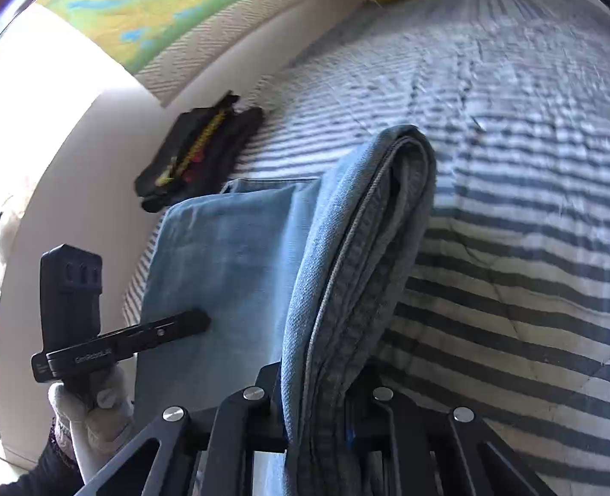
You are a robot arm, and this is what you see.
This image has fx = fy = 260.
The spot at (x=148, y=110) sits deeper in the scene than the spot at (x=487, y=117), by 39.7 cm.
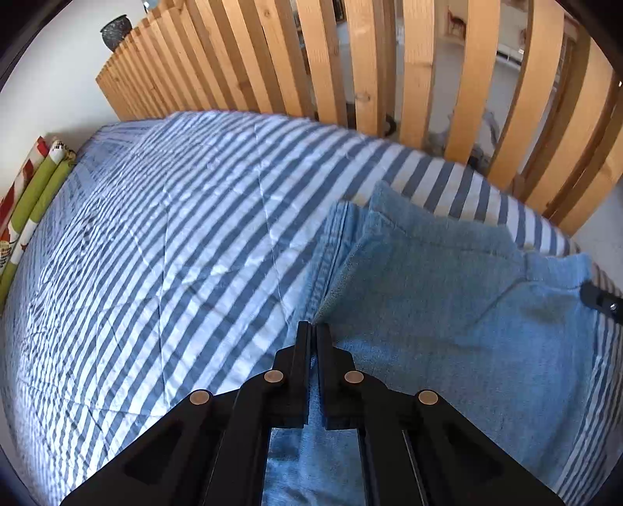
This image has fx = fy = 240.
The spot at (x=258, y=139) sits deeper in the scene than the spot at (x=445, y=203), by 7.0 cm.
